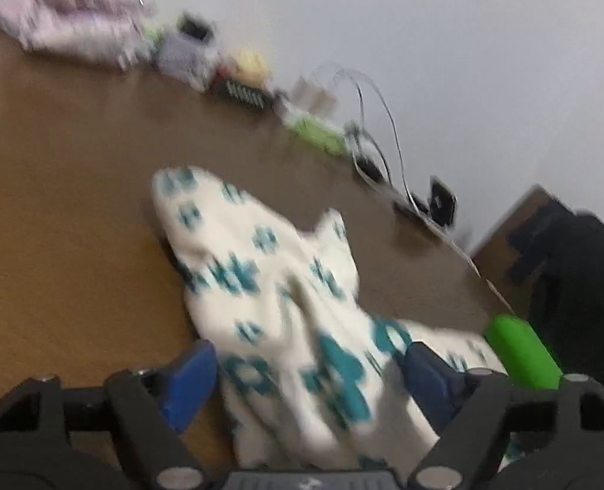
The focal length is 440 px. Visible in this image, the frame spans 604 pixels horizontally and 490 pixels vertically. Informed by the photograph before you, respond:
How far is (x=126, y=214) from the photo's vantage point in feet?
0.902

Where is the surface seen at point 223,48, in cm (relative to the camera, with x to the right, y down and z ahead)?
(-14.3, -35.3, 72.7)

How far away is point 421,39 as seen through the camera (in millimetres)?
853

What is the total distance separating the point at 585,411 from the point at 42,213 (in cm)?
26.8

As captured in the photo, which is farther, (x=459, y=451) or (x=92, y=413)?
(x=92, y=413)

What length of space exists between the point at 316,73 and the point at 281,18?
13.7 cm

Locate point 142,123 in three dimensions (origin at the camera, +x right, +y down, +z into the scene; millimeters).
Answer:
(-162, -123, 416)

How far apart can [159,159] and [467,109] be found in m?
0.883

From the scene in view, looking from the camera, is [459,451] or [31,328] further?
[31,328]

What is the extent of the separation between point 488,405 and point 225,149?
436 mm

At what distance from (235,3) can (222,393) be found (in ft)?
2.290

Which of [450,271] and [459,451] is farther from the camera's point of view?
[450,271]

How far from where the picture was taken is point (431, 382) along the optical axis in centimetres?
12.3

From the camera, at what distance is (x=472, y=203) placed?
1.228m

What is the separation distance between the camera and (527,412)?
0.276ft

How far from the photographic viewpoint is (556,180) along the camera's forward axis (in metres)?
1.208

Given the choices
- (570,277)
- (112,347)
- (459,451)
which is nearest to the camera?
(459,451)

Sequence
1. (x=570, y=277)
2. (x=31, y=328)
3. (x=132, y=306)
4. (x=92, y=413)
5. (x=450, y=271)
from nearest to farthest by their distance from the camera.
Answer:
(x=92, y=413)
(x=31, y=328)
(x=132, y=306)
(x=450, y=271)
(x=570, y=277)

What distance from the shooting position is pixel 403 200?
703 millimetres

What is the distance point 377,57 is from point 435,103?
205mm

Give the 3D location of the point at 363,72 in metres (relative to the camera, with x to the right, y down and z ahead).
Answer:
(0.124, -0.357, 0.856)

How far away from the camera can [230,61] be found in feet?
2.328

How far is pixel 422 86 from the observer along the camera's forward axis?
3.038 ft
